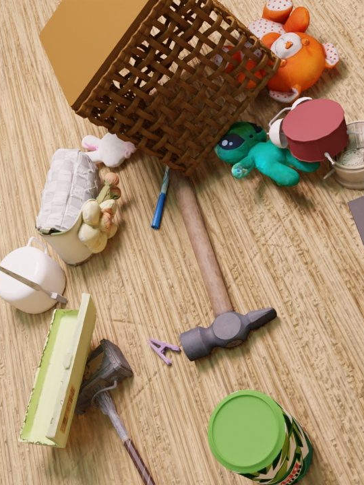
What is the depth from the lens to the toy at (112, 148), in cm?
104.9
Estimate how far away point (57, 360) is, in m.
0.78
